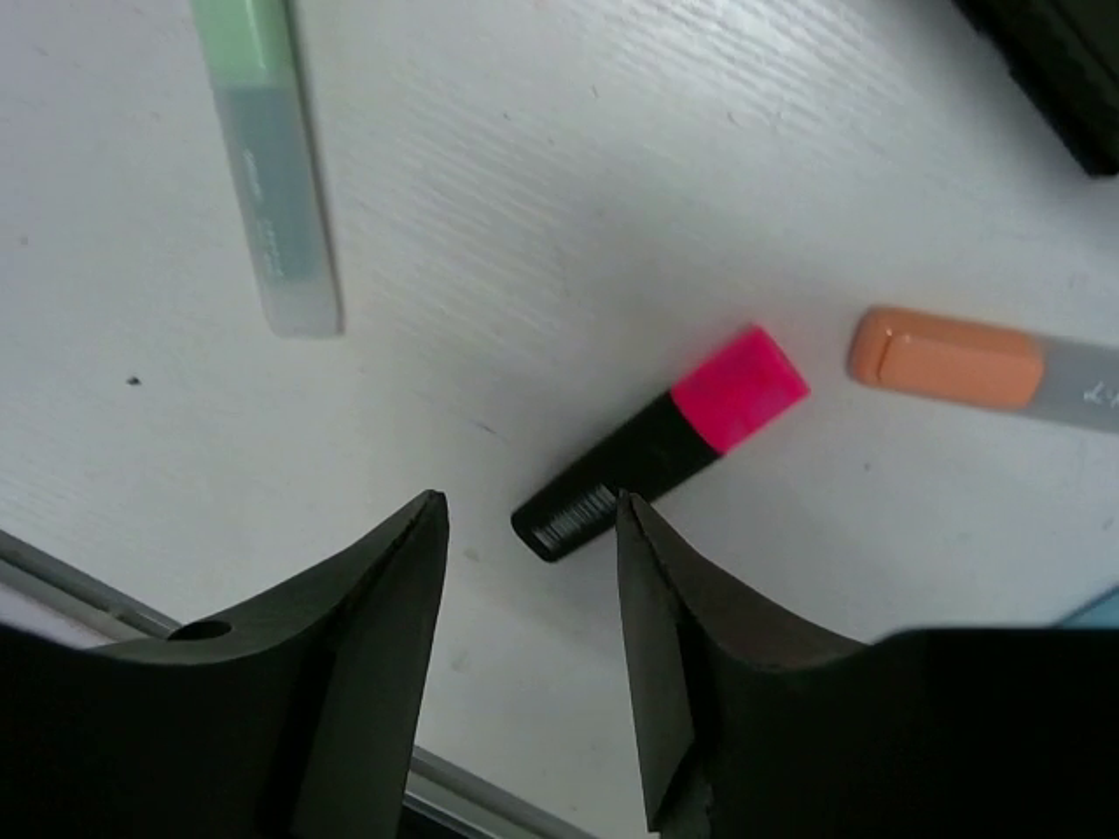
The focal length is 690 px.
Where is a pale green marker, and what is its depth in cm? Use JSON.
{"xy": [247, 34], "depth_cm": 18.1}
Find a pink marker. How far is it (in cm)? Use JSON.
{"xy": [747, 383], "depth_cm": 20.0}
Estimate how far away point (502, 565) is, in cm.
25.7
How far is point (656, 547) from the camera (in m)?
0.108
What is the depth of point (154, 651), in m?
0.063
